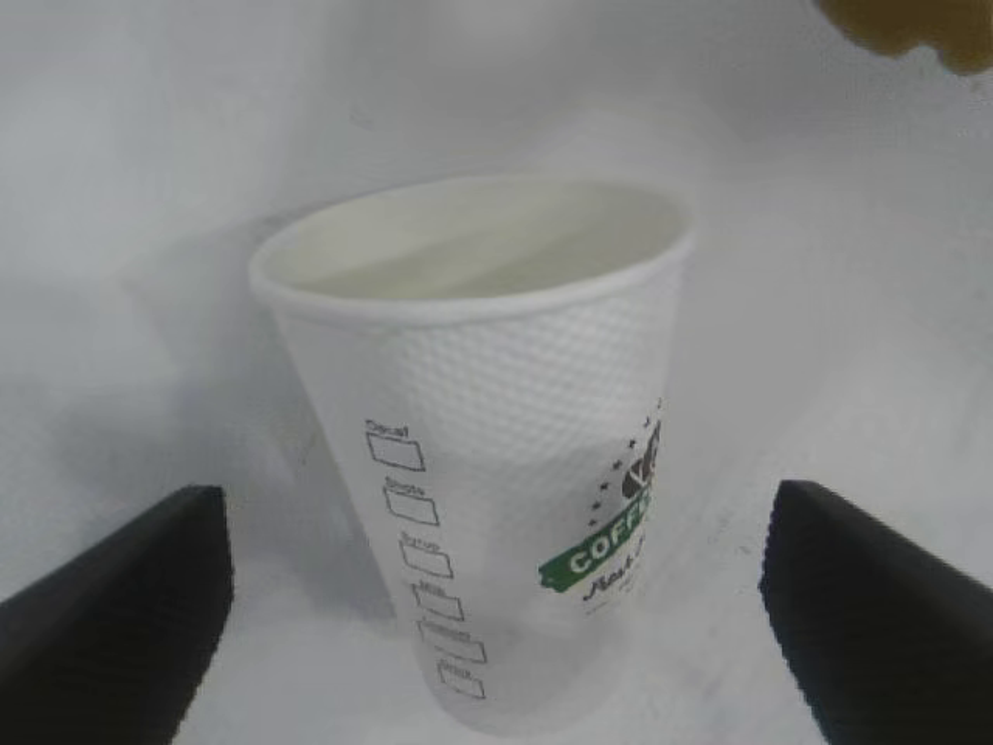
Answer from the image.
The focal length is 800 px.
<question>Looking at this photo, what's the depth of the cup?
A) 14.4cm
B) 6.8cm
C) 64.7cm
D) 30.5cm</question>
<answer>A)</answer>
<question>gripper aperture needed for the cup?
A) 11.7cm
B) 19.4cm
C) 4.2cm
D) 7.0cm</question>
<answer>D)</answer>
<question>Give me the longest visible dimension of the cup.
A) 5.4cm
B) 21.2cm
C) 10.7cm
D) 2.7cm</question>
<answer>C)</answer>
